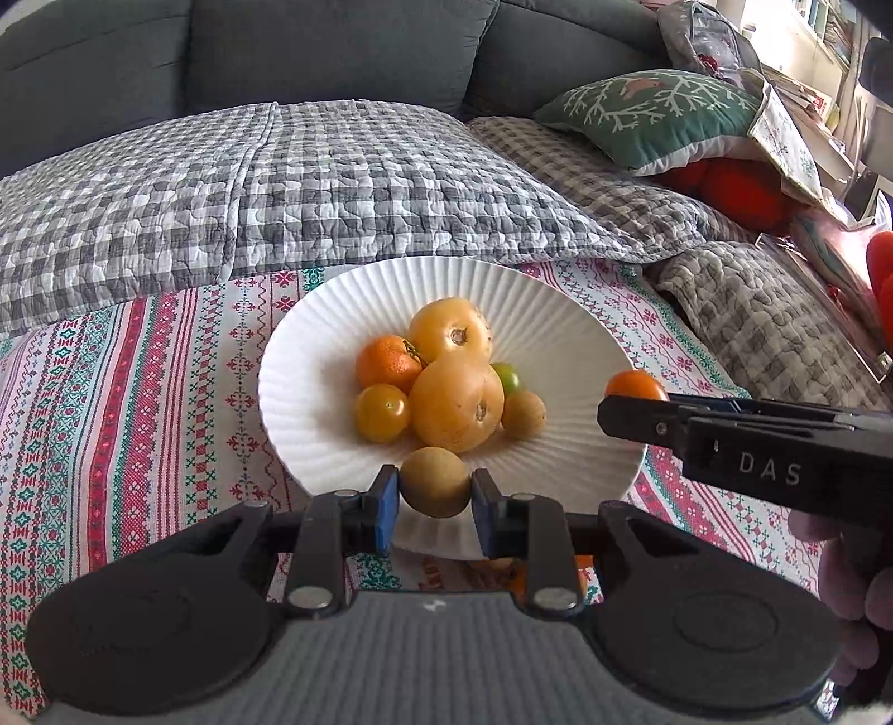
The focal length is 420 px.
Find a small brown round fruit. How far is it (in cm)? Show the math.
Position in the image: (436, 482)
Edge pixels: (434, 446), (434, 517)
Size in pixels = 517 - 446 = 71 px
Actual size ~ 2.5 cm
Distance = focal length * actual size / size in pixels = 420 * 2.5 / 71 = 14.8 cm
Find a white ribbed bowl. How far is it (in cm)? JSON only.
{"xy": [570, 334], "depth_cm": 26.4}
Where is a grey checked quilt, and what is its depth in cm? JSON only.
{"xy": [279, 183], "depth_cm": 31.8}
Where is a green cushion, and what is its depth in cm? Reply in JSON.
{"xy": [653, 111], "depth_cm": 40.5}
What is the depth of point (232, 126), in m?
0.48
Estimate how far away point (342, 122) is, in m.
0.53
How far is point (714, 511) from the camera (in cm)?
21.6
